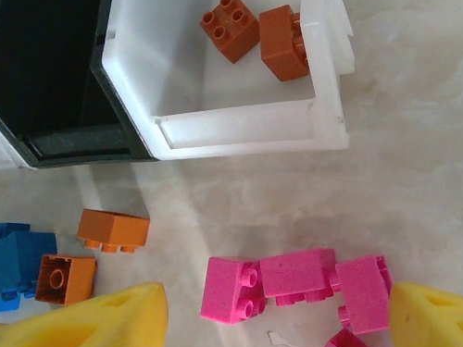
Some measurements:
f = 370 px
Should the gripper move right or left so that it ends up closer to the pink lego located at (233, 298)?
left
Horizontally in the frame, is the hand to the right or left of the orange brick located at (107, 229)?
right
Does the pink lego located at (233, 298) need to move down or up in the image so that it reaches the orange brick located at (107, 229)?
up
Which way across the photo must the orange brick located at (107, 229) be dragged so that it reaches the magenta brick located at (295, 276)? Answer right or left.
right
